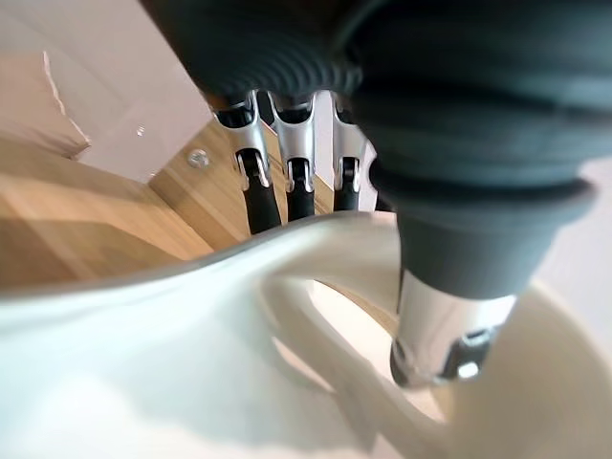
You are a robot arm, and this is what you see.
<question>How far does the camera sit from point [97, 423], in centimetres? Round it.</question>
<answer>About 7 cm</answer>
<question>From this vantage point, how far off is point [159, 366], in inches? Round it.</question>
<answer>About 3 in</answer>
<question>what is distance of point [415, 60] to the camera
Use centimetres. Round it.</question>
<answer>About 5 cm</answer>
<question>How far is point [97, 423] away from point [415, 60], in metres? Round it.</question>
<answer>About 0.10 m</answer>
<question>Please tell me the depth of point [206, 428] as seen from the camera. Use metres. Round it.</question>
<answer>About 0.09 m</answer>
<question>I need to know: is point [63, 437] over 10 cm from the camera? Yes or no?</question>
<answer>No</answer>
